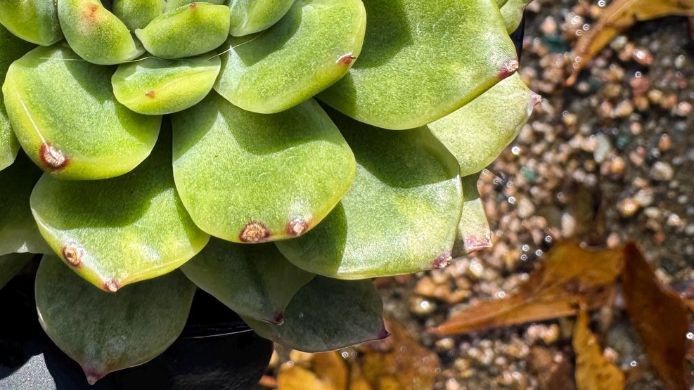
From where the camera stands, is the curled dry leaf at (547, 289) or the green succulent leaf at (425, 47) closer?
The green succulent leaf.

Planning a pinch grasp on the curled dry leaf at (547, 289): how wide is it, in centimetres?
1.2 centimeters.

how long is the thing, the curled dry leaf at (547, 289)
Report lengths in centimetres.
4.5 centimeters.

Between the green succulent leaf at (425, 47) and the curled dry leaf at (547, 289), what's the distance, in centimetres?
13.6 centimeters.

